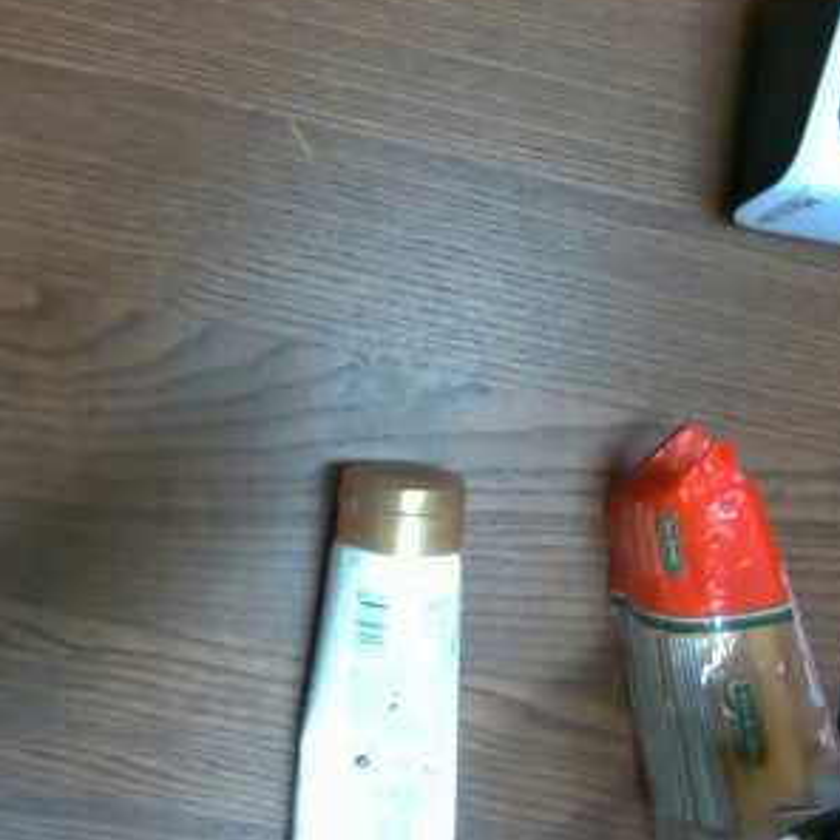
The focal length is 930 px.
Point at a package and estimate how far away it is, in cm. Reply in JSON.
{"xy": [725, 691], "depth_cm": 35.3}
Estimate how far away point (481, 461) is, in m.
0.388
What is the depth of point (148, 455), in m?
0.370
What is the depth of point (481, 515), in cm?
38.7
